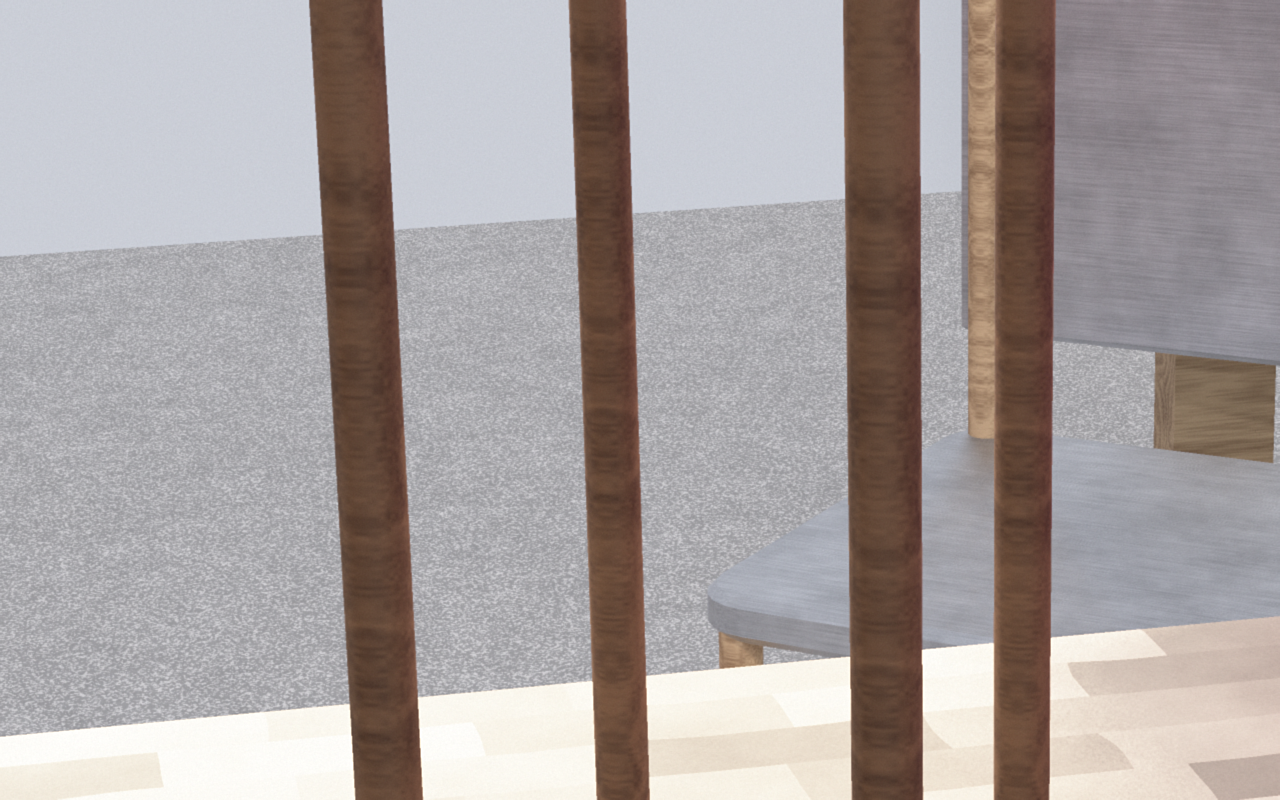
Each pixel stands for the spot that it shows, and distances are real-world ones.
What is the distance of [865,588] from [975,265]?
1828 mm

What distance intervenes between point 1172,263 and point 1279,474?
16.3cm

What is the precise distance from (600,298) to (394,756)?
0.114 m

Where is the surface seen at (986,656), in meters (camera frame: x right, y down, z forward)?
(0.084, 0.062, 0.750)

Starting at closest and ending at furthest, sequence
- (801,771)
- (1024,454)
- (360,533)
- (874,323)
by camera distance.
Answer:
(874,323)
(360,533)
(1024,454)
(801,771)

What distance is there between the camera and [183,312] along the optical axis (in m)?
4.604

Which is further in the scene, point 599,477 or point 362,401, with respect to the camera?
point 599,477

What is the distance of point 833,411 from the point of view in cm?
398.4

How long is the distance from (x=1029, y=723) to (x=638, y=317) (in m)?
3.996

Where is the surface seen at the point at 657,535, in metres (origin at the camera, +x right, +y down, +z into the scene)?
(0.020, 0.155, 3.509)

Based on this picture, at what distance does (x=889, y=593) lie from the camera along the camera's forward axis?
38.6cm

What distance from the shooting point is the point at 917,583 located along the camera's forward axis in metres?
0.388

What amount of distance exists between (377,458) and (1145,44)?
176.4 cm

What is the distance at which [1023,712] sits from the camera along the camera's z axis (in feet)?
1.646

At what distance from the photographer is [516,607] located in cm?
328.6

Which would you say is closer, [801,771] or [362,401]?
[362,401]

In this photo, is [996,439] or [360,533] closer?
[360,533]

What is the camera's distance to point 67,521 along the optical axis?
11.889 ft

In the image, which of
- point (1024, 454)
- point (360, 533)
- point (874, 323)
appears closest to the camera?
point (874, 323)

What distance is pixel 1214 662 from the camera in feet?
2.432

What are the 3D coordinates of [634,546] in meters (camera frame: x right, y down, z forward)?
(-0.001, 0.025, 0.516)

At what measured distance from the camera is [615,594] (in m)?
0.516

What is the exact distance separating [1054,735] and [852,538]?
0.325m
